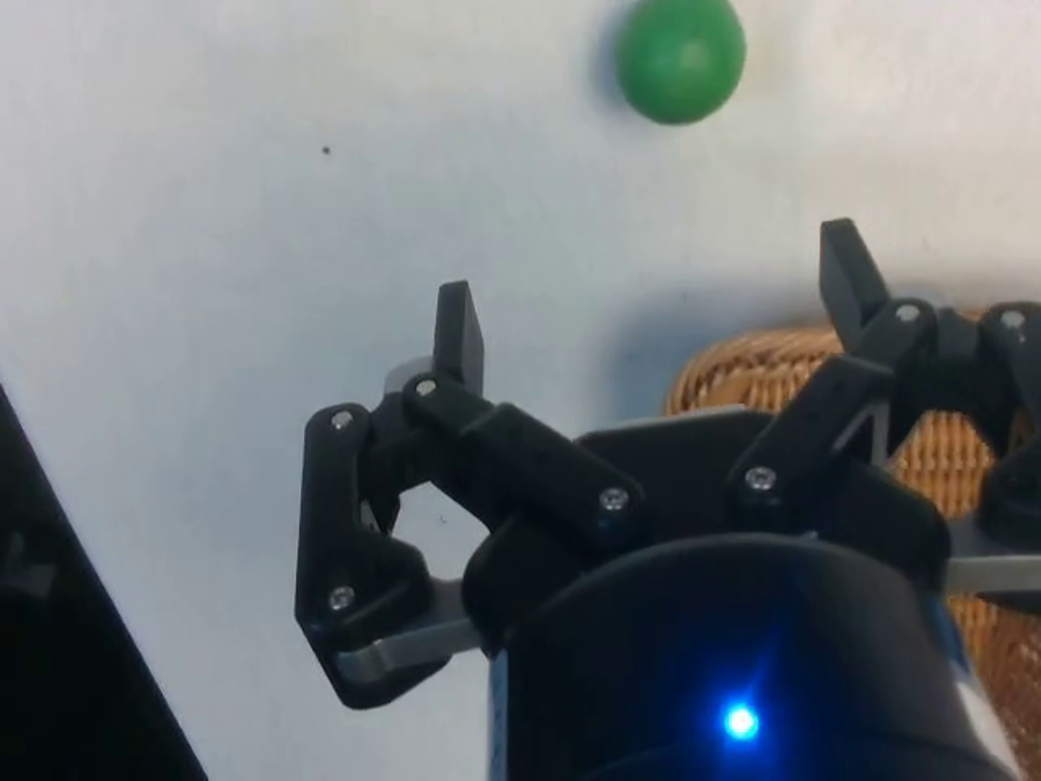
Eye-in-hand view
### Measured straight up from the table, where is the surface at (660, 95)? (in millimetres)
37

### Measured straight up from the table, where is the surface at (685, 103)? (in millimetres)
37

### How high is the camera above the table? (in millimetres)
355

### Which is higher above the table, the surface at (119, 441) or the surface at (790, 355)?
surface at (790, 355)

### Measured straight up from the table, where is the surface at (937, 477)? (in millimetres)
17

